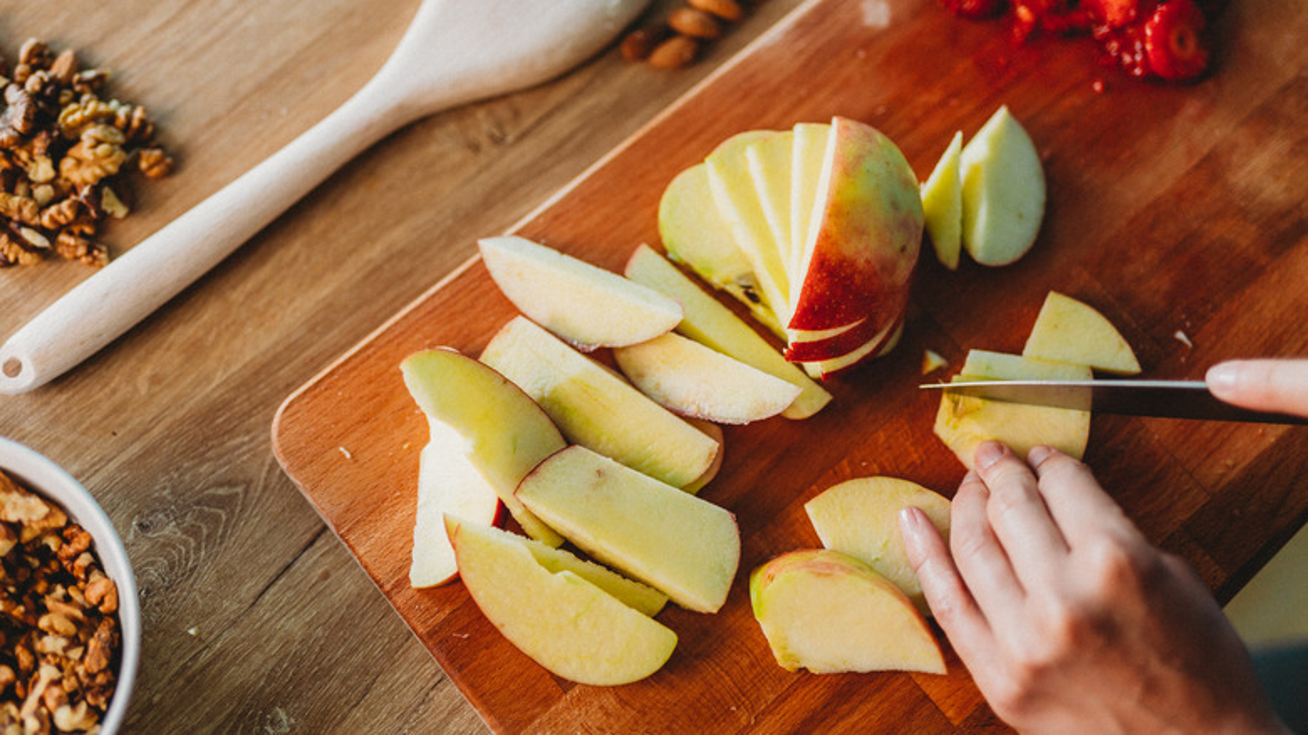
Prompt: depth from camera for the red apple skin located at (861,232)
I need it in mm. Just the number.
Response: 364

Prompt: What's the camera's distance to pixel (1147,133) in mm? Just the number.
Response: 422

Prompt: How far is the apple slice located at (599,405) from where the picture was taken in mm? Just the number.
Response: 392

